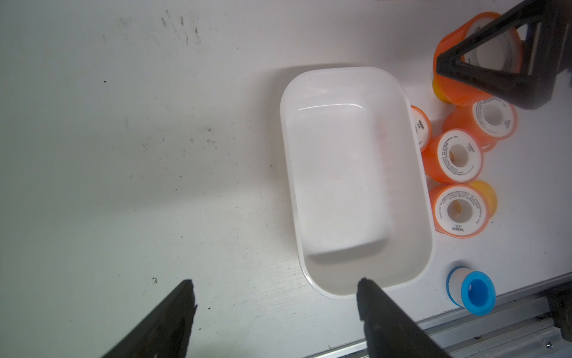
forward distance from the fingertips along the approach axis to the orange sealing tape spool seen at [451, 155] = 21.6 centimetres.
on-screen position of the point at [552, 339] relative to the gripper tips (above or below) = Below.
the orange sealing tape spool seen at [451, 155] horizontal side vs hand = Right.
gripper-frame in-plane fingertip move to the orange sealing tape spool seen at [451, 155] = Right by 25.1 centimetres and down by 2.1 centimetres.
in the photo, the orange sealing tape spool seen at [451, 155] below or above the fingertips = Above.
